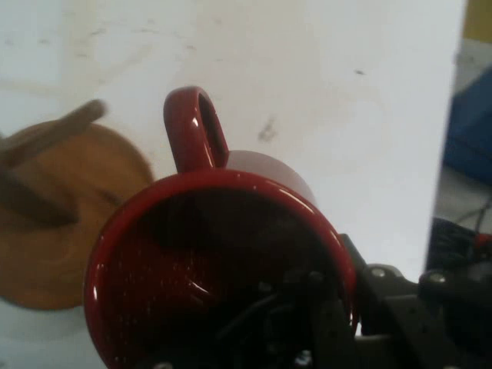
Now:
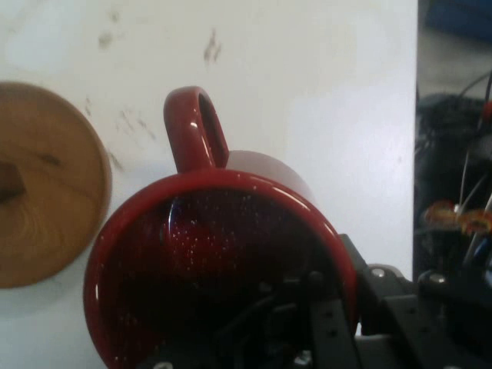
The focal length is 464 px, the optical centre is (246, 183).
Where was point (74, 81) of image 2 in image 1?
[144, 136]
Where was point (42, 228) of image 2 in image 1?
[86, 258]
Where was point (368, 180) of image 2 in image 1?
hidden
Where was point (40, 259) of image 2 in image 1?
[77, 286]
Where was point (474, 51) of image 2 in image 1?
[470, 189]
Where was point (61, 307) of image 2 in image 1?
[82, 338]
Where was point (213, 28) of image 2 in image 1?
[271, 117]
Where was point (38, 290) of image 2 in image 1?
[64, 317]
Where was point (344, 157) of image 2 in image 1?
[368, 247]
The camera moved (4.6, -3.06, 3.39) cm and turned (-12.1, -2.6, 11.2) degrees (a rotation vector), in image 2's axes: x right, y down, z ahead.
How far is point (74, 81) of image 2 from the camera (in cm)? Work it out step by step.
Same point in image 1: (144, 136)
Lens distortion: small
Without the rotation = (144, 136) rotated by (12.1, 2.6, -11.2) degrees = (145, 55)
Disparity in x = 145 − 74 = 71 px
Pixels from centre = 145 − 246 = -101 px
Depth = (focal length × move right − pixels from centre × move ahead) / disparity = (464 × 4.6 − (-101) × 3.39) / 71 = (2134.4 − (-342.39)) / 71 = 2476.79 / 71 = 34.9 cm
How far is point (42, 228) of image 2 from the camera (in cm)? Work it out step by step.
Same point in image 1: (86, 258)
Lens distortion: small
Without the rotation = (86, 258) rotated by (12.1, 2.6, -11.2) degrees = (119, 186)
Disparity in x = 119 − 42 = 77 px
Pixels from centre = 119 − 246 = -127 px
Depth = (focal length × move right − pixels from centre × move ahead) / disparity = (464 × 4.6 − (-127) × 3.39) / 77 = (2134.4 − (-430.53)) / 77 = 2564.93 / 77 = 33.3 cm
